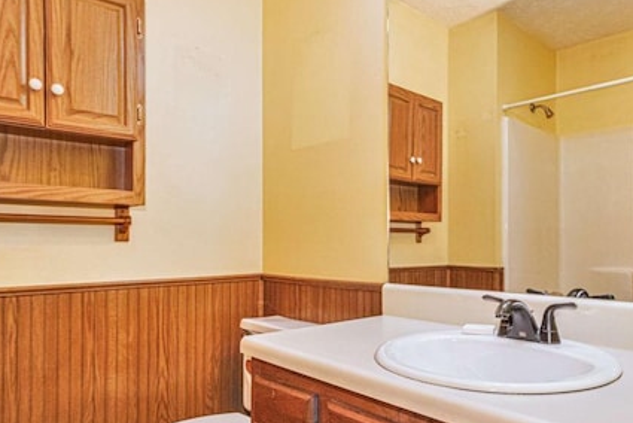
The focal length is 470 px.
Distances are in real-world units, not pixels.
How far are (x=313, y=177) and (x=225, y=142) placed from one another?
0.46 metres

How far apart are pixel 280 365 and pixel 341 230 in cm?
79

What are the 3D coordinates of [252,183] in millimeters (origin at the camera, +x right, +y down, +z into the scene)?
(-283, -119, 2188)

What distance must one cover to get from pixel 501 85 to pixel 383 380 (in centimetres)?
95

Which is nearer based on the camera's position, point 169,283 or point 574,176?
point 574,176

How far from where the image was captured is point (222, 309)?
6.76 ft

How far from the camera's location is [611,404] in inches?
25.2

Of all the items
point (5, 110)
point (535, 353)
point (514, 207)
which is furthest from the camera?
point (5, 110)

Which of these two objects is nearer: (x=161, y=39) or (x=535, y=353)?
(x=535, y=353)

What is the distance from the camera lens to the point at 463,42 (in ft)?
4.81

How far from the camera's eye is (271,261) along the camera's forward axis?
7.03 ft

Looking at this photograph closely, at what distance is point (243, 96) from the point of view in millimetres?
2185

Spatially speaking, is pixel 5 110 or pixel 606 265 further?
pixel 5 110

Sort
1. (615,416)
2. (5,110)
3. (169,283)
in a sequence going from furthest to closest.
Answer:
(169,283)
(5,110)
(615,416)

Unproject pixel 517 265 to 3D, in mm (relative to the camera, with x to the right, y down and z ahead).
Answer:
(559, 151, 1247)

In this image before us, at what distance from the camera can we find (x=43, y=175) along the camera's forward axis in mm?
1725

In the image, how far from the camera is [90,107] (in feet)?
5.49

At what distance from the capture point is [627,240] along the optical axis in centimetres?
104

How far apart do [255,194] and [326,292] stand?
0.63 meters

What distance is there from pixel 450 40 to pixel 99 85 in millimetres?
1180

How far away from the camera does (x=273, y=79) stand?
2.17 meters

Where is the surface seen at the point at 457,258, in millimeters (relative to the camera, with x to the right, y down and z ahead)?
(439, 146, 1410)

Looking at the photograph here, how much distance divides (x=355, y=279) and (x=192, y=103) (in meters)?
1.00
